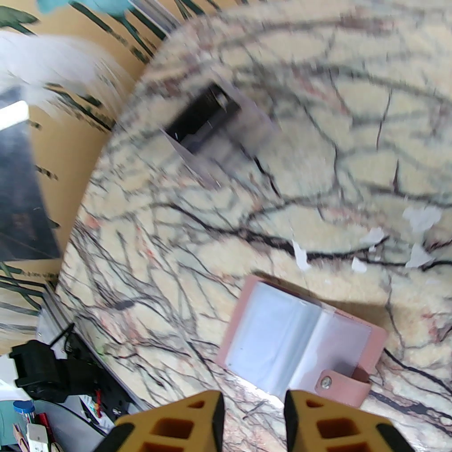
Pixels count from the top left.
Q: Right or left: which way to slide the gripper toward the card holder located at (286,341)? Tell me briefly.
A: Right!
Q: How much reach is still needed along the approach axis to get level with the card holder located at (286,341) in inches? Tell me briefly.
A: 4.7 inches forward.
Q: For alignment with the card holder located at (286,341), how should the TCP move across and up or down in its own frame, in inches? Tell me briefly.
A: Move 0.9 inches right and 4.5 inches down.
